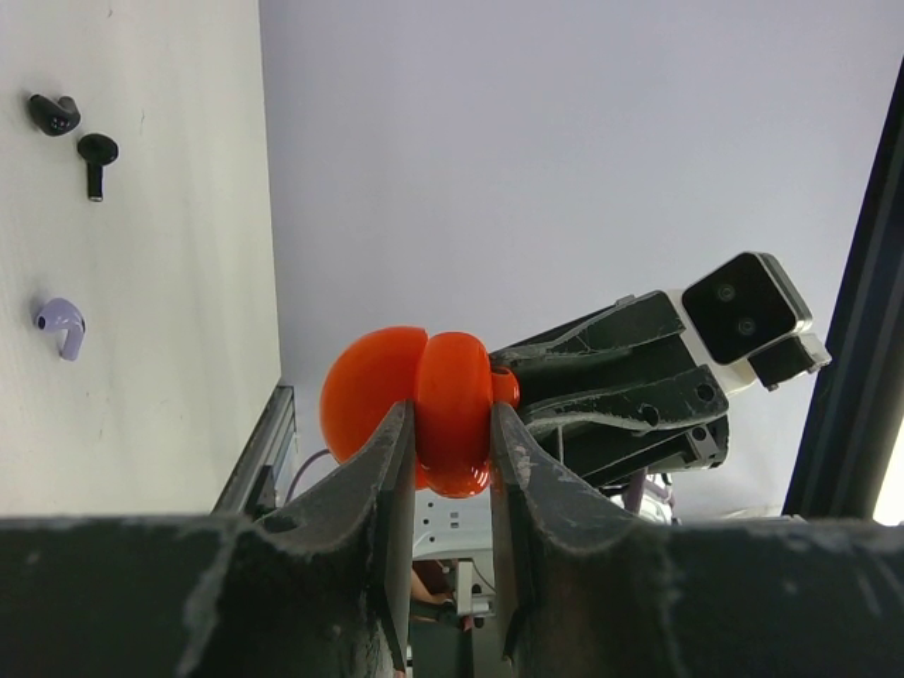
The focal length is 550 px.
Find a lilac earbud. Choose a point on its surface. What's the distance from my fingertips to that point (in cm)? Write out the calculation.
Where the fingertips would meet: pixel (452, 409), depth ≈ 14.9 cm
Lilac earbud: pixel (58, 317), depth ≈ 23.5 cm
Forward = object depth - fingertip depth = 23.5 - 14.9 = 8.6 cm
Right of the fingertips ≈ -17.1 cm
Down from the fingertips ≈ -2.8 cm
Straight-line distance = √(forward² + right² + down²) = √(8.6² + (-17.1)² + (-2.8)²) = 19.3 cm
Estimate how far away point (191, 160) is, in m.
0.42
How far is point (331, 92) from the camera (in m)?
0.73
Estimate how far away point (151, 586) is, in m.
0.03
